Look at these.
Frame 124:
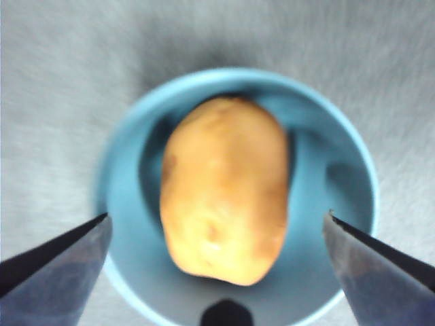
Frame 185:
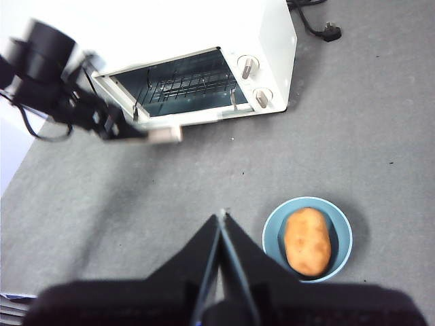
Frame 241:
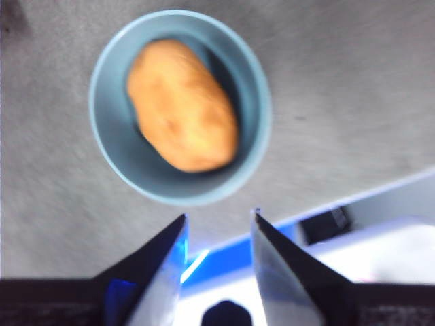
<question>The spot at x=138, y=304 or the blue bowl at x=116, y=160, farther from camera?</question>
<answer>The blue bowl at x=116, y=160</answer>
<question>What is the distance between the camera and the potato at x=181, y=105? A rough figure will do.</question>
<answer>203 mm</answer>
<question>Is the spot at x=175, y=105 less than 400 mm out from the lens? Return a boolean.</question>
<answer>True</answer>
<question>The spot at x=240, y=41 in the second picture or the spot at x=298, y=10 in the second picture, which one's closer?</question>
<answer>The spot at x=240, y=41 in the second picture</answer>
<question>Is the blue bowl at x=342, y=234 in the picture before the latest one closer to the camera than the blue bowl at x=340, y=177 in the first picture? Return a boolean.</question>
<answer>False</answer>
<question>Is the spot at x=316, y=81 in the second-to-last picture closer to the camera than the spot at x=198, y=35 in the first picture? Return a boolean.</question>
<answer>False</answer>
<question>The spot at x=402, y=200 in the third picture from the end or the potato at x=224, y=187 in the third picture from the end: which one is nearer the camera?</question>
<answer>The potato at x=224, y=187 in the third picture from the end</answer>
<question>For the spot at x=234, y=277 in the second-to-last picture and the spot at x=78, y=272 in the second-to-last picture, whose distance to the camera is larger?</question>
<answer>The spot at x=78, y=272 in the second-to-last picture</answer>
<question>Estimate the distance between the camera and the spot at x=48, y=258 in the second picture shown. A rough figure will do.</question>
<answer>689 mm</answer>
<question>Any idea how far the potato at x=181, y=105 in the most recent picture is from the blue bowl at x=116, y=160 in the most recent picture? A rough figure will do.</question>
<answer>69 mm</answer>
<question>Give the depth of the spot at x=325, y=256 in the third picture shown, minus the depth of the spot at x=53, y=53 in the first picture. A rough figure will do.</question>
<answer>81 mm</answer>
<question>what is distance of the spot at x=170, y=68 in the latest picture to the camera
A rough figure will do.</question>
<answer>208 mm</answer>
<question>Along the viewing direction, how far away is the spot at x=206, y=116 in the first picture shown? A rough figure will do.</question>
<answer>143 mm</answer>
